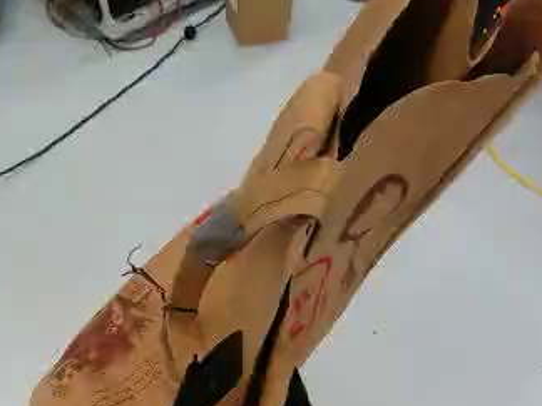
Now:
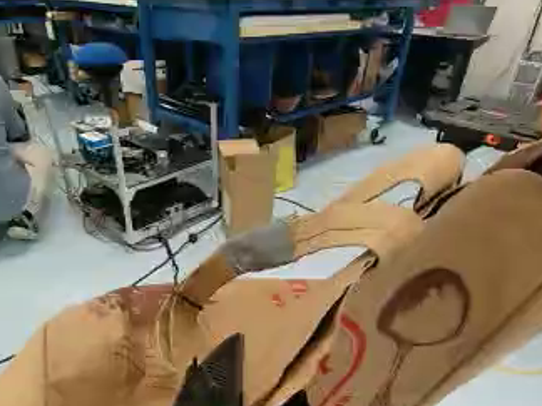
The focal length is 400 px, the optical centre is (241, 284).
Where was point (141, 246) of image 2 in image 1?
[124, 44]
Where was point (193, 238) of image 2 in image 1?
[190, 32]
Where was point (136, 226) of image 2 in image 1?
[115, 13]
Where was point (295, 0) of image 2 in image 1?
out of view
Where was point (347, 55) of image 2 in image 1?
out of view
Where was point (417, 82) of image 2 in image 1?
out of view
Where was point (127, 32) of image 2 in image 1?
out of view
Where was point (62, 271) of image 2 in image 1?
[30, 76]
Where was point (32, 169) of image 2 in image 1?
out of view
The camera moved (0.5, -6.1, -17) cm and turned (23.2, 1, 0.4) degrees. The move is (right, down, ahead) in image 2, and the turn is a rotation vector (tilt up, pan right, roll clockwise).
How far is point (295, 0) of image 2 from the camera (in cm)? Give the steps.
In image 1: out of view, so can't triangulate
Depth by eye ≈ 162.8 cm
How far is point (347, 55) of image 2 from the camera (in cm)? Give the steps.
In image 1: out of view, so can't triangulate
Depth by eye ≈ 265.6 cm
